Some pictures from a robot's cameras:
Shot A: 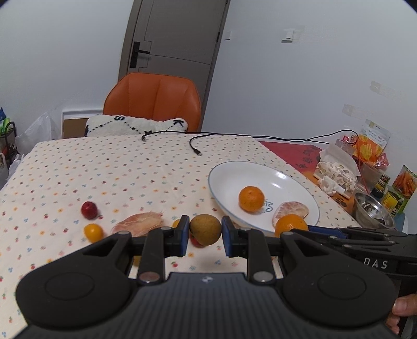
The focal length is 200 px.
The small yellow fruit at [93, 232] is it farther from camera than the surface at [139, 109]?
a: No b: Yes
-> a: No
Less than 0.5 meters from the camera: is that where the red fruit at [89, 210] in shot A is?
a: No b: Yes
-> b: Yes
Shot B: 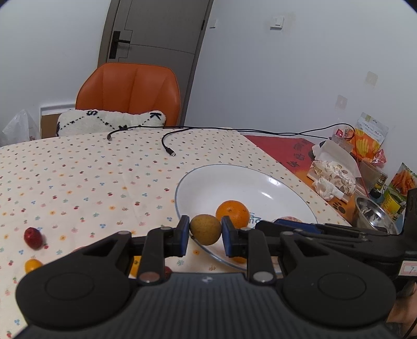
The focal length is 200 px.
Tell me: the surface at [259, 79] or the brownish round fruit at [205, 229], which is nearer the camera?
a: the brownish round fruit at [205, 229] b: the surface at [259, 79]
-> a: the brownish round fruit at [205, 229]
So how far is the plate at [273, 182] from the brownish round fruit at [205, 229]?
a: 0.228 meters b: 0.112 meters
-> a: 0.228 meters
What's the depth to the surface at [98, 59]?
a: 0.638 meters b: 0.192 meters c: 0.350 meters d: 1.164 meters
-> d: 1.164 meters
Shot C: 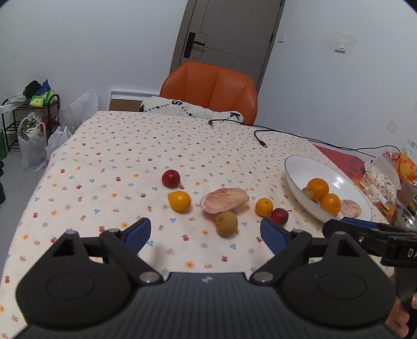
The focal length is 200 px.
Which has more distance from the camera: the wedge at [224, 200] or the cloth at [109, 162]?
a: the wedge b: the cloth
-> b: the cloth
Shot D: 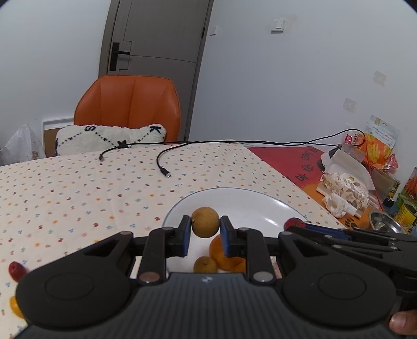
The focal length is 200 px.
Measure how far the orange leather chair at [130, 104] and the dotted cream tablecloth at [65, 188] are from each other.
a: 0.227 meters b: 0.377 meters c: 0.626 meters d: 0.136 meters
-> c: 0.626 meters
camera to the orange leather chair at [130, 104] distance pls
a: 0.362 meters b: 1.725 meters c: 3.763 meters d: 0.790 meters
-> d: 0.790 meters
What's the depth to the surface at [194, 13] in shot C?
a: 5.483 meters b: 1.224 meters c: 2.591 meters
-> b: 1.224 meters
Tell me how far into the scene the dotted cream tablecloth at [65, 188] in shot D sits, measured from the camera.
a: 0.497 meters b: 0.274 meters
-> b: 0.274 meters
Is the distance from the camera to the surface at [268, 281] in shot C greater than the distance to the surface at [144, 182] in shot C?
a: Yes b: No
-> b: No
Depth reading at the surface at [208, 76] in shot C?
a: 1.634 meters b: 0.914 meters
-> b: 0.914 meters
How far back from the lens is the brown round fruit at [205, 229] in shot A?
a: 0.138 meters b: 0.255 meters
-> a: 0.138 meters
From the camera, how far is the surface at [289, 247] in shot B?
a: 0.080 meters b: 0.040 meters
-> a: 0.080 meters
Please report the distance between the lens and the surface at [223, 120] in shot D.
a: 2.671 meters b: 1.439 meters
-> b: 1.439 meters
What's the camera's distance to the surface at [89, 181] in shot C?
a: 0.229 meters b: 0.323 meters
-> a: 0.229 meters
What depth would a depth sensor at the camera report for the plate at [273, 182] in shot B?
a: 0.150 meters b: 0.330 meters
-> b: 0.330 meters
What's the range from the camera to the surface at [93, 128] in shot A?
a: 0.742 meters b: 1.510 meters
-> a: 0.742 meters
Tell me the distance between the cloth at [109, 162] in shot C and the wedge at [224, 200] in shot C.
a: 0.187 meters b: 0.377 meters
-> a: 0.187 meters
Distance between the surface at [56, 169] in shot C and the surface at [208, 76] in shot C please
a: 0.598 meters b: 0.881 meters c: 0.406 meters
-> b: 0.881 meters
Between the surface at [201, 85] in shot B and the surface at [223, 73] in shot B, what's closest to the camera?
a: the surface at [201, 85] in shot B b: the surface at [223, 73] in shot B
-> b: the surface at [223, 73] in shot B
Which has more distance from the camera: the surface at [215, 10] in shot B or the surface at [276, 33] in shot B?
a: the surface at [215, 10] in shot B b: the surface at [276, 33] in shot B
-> a: the surface at [215, 10] in shot B
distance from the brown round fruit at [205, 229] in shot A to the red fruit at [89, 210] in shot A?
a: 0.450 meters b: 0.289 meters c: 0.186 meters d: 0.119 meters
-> c: 0.186 meters
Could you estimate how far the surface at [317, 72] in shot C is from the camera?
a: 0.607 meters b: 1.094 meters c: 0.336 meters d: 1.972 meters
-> b: 1.094 meters
